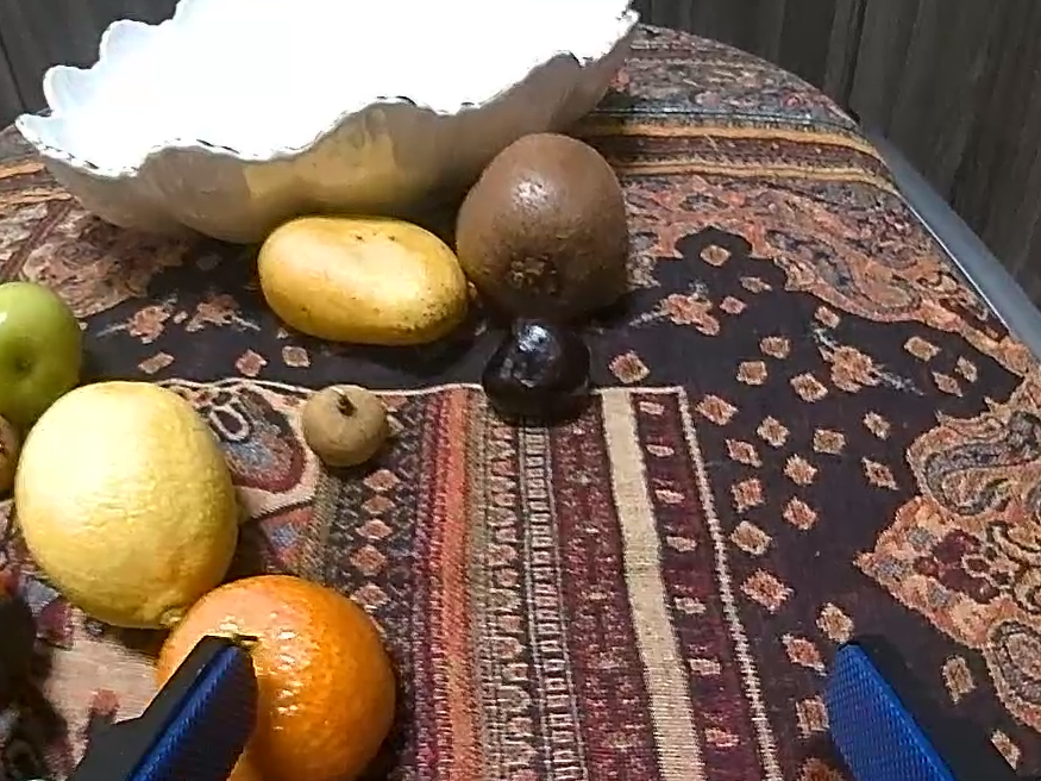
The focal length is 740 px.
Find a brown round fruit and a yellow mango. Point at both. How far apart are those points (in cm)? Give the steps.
Brown round fruit: at (340, 420), depth ≈ 18.5 cm
Yellow mango: at (340, 280), depth ≈ 20.9 cm
Gap in the image plane ≈ 4.3 cm
Depth gap = 20.9 - 18.5 = 2.4 cm
Distance = √(gap in the image plane² + depth gap²) = √(4.3² + 2.4²) = 4.9 cm
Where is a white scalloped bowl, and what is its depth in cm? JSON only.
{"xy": [281, 119], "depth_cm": 34.4}
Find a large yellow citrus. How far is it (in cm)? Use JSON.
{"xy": [123, 479], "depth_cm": 13.7}
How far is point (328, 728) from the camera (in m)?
0.12
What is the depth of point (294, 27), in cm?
38.2
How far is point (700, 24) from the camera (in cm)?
73.2
